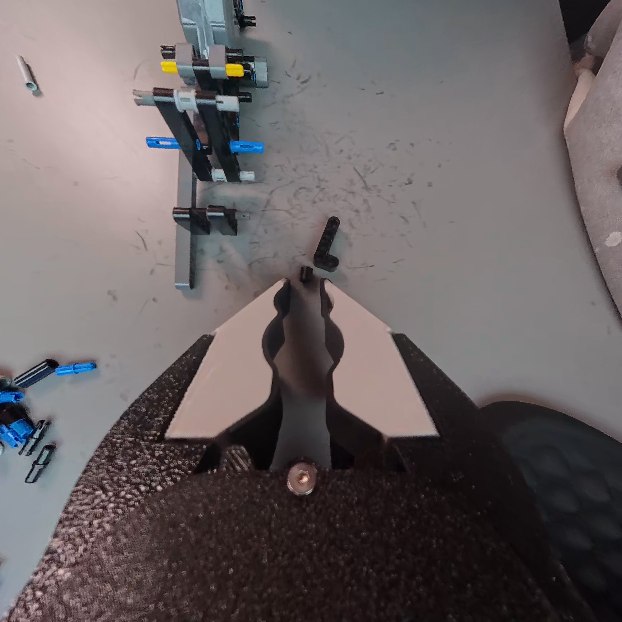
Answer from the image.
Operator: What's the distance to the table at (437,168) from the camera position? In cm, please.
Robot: 17.7
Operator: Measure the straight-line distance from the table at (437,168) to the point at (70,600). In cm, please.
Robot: 23.1
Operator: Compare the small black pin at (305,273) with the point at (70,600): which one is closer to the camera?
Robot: point at (70,600)
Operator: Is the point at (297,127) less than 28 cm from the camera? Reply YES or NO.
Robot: YES
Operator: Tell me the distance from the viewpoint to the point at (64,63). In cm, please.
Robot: 17.5
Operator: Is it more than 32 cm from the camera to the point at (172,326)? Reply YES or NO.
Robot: NO
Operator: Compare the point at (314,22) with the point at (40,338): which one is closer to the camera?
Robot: point at (40,338)
